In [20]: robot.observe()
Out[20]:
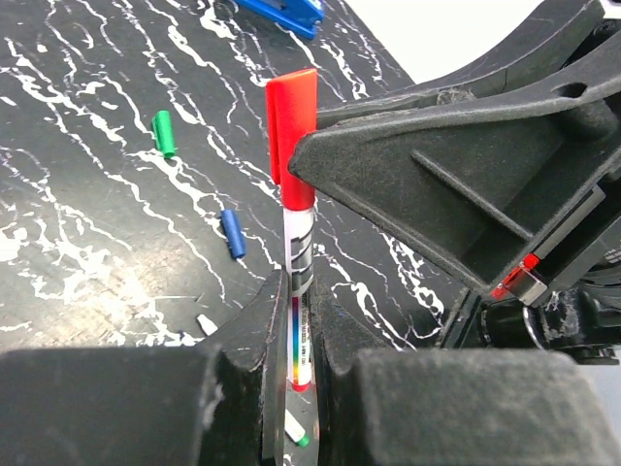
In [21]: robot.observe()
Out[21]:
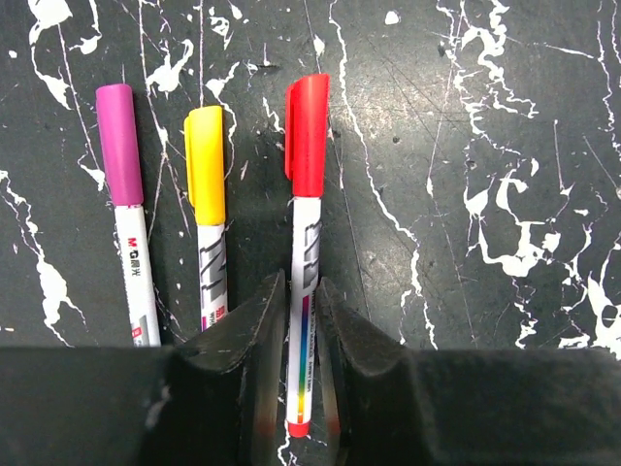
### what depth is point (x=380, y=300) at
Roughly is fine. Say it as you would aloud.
fifteen centimetres

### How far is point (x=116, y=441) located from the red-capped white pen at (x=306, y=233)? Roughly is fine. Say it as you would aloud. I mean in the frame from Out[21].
eleven centimetres

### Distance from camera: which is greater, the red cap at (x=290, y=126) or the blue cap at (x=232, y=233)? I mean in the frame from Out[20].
the blue cap

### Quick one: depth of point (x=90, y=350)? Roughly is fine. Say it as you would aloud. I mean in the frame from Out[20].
three centimetres

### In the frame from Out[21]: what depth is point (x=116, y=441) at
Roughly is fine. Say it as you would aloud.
three centimetres

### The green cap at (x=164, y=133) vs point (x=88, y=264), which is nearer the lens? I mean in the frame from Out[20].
point (x=88, y=264)

